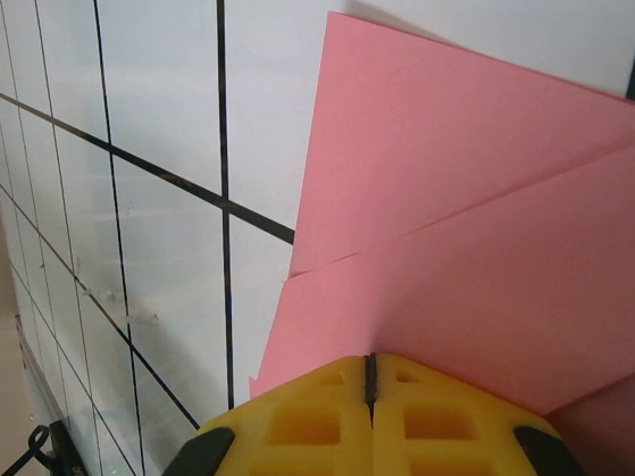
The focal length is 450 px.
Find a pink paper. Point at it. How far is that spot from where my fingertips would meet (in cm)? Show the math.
Where the fingertips would meet: at (373, 380), depth ≈ 9.3 cm
Pink paper: at (541, 295), depth ≈ 6.6 cm
Ahead = object depth - fingertip depth = 6.6 - 9.3 = -2.7 cm
Right of the fingertips ≈ 2.4 cm
Down from the fingertips ≈ -2.2 cm
Distance = √(ahead² + right² + down²) = √((-2.7)² + 2.4² + (-2.2)²) = 4.2 cm
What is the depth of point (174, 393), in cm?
19.1
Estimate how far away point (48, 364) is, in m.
0.450
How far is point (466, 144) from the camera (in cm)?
7.1
